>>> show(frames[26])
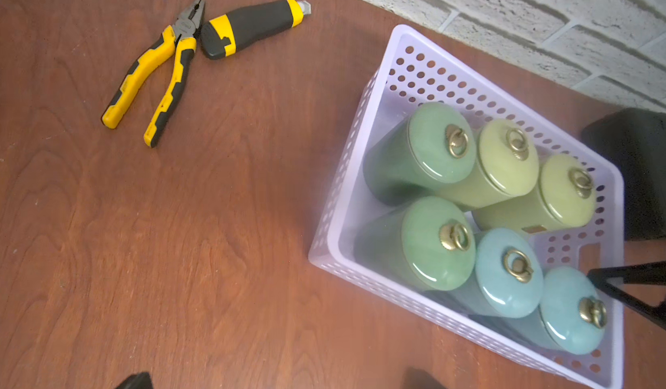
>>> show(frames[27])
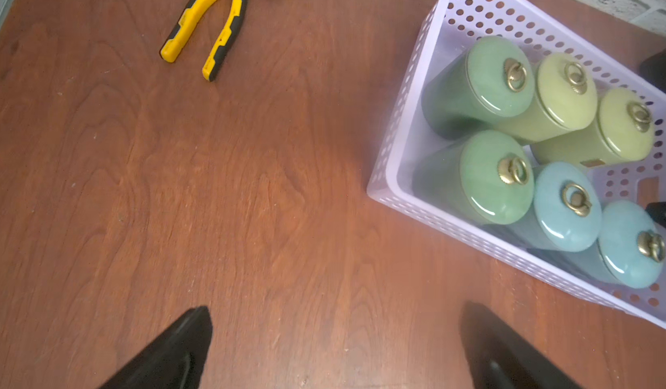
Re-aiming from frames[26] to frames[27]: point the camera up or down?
Down

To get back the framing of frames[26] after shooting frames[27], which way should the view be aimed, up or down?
Up

